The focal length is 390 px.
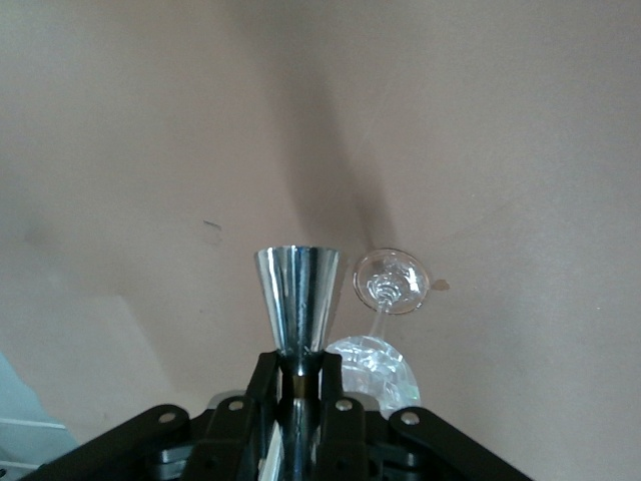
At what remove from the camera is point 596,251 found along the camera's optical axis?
0.951 feet

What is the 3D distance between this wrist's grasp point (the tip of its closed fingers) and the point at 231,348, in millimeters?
322

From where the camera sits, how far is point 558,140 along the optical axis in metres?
0.264

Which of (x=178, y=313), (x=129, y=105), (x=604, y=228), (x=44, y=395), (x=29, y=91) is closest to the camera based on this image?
(x=604, y=228)

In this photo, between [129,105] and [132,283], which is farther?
[132,283]

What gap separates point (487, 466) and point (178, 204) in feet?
1.188

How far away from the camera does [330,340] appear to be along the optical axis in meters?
0.411

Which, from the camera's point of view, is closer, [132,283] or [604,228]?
[604,228]

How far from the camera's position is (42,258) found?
1.617 ft

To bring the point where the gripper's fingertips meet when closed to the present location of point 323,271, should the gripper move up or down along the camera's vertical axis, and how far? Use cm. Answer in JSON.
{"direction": "up", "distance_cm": 5.2}

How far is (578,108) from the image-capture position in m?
0.253

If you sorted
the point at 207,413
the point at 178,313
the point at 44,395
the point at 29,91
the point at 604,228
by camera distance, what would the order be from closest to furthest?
the point at 207,413 < the point at 604,228 < the point at 29,91 < the point at 178,313 < the point at 44,395

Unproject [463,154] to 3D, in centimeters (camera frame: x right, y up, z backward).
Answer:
(10.4, 6.7, -28.7)

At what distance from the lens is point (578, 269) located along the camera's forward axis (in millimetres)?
300

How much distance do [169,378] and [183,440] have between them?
475mm

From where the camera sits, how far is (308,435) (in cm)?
14.2

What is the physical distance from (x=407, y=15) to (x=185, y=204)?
25.8cm

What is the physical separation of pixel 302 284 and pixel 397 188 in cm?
19.1

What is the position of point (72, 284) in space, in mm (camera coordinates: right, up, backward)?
(-326, -51, -500)

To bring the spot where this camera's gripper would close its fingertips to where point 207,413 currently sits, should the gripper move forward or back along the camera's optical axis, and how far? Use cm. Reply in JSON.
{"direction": "back", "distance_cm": 4.2}

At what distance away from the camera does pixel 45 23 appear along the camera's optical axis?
340 millimetres

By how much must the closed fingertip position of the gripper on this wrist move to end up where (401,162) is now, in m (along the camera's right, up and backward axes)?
(0.071, 0.126, -0.139)

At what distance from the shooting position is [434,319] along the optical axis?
36.0cm

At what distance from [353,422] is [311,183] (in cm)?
24.9

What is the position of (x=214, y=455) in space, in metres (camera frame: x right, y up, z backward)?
(-0.025, -0.048, -0.088)

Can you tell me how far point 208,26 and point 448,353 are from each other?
0.353 meters
